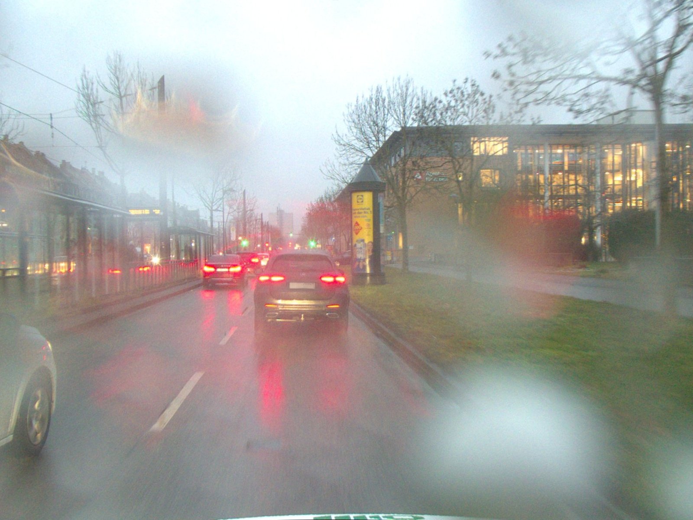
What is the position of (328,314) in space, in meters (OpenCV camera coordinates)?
(-0.34, 0.95, 12.89)

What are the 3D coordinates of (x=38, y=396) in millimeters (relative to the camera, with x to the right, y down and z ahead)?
(-2061, 868, 4643)

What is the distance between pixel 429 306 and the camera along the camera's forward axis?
18.0 m

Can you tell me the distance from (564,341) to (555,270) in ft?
85.1

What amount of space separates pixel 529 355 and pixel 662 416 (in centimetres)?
334

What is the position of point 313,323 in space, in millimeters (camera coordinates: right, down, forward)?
(-607, 1104, 12873)

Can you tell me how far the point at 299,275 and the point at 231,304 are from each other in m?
1.36

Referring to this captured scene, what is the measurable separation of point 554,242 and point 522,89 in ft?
127

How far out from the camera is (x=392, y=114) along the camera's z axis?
124 feet

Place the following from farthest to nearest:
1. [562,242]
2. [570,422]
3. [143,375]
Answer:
[562,242], [143,375], [570,422]

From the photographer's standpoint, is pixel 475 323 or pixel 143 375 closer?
pixel 143 375

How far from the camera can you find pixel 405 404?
7.15m

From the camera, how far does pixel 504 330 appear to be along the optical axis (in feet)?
40.4

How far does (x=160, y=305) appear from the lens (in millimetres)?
20988

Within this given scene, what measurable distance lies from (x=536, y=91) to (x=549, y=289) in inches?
307

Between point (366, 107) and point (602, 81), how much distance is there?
2365 cm

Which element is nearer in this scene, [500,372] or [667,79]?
[500,372]

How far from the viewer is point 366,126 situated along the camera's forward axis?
3613 centimetres

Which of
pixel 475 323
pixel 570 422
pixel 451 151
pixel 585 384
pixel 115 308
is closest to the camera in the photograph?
pixel 570 422

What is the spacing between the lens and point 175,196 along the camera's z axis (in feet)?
115

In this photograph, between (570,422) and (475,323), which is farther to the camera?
(475,323)

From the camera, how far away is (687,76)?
13.6 metres

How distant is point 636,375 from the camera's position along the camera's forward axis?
7.85 m
